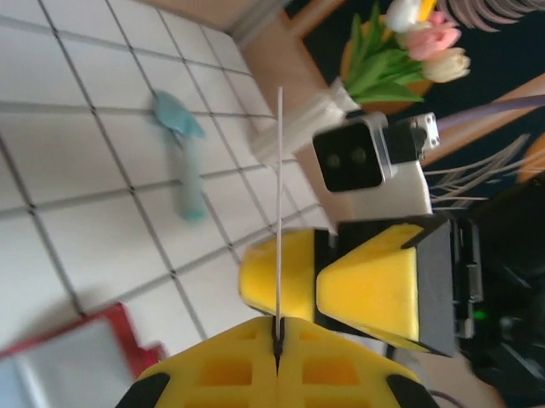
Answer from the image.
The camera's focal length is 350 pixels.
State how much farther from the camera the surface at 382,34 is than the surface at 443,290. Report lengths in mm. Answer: ~300 millimetres.
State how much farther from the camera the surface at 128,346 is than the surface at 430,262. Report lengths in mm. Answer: ~112 millimetres.
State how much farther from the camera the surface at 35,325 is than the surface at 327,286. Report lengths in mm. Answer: ~121 millimetres.
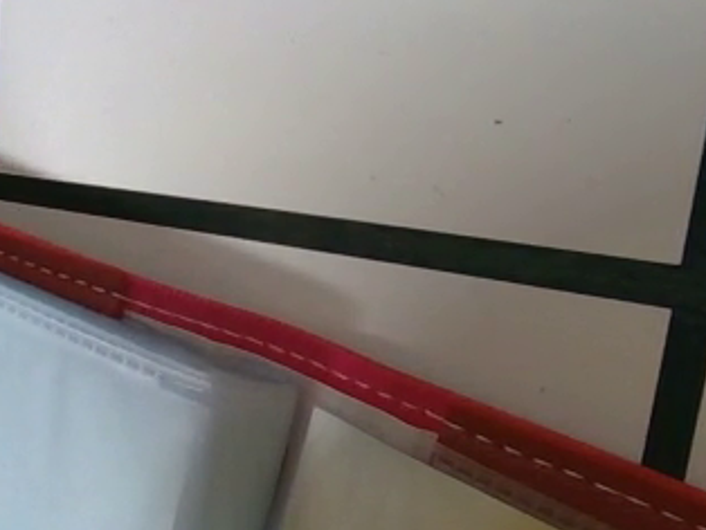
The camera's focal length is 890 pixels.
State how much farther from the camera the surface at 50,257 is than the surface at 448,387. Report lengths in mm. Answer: ~24 millimetres.
